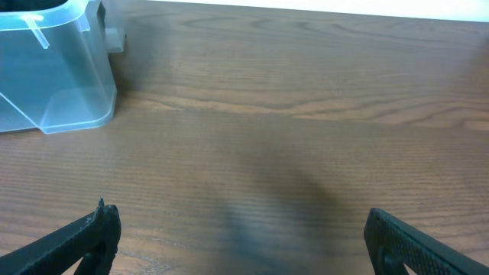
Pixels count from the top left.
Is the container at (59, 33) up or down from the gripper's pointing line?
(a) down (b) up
(b) up
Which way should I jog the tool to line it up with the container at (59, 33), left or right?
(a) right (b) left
(b) left
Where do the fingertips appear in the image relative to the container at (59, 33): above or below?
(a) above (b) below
(b) below
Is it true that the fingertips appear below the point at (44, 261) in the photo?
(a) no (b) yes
(a) no
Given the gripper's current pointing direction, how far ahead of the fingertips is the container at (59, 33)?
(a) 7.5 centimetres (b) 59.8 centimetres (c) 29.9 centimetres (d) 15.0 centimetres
(d) 15.0 centimetres
